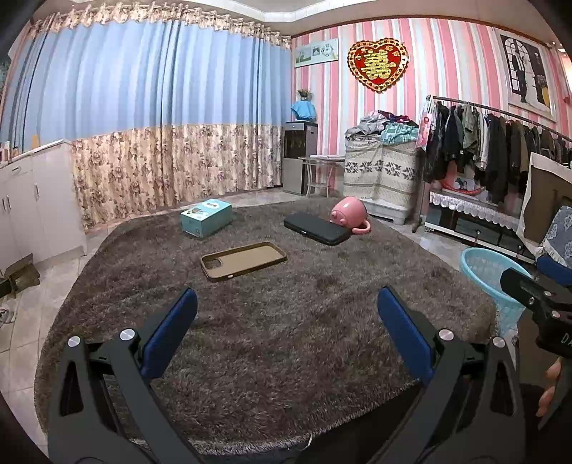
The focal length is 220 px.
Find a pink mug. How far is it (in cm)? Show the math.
Pixel: (349, 214)
Edge pixels: (346, 228), (362, 201)
Size in the image = √((362 − 346)² + (228 − 201)²) = 31 px
Real size ≈ 7.6 cm
Distance = focal length × real size / size in the image = 220 × 7.6 / 31 = 53.9 cm
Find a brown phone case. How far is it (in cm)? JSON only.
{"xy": [243, 260], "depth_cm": 39.7}
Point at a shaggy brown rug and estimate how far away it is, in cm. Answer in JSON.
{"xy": [286, 321], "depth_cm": 25.6}
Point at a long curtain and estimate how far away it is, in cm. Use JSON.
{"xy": [161, 125], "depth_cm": 192.5}
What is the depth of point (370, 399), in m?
0.148
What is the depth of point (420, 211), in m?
2.058
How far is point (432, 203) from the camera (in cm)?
181.7
